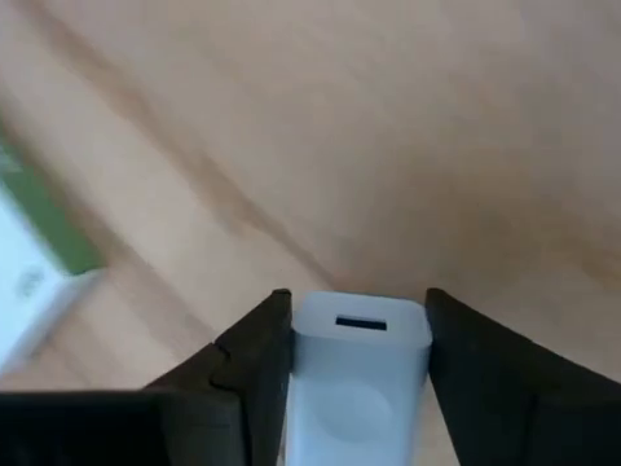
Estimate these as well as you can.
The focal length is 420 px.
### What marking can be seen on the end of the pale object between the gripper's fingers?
It has a small, dark rectangular slot.

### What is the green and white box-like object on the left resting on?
A light wooden surface

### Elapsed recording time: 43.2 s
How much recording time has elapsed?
43.2 s

### what depth is the surface at (387, 425) at
(in inches) Format: JSON
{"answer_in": 4.2}

### What depth does the camera see the small white block at (360, 374) at, in inches? Format: JSON
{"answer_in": 4.0}

### What depth would a depth sensor at the camera report for the surface at (589, 35), in inches? Format: JSON
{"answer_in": 3.3}

### What's the 3D distance the surface at (383, 426) to the small white block at (360, 374), in inches? Format: JSON
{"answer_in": 0.6}

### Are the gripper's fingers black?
Yes, they are black.

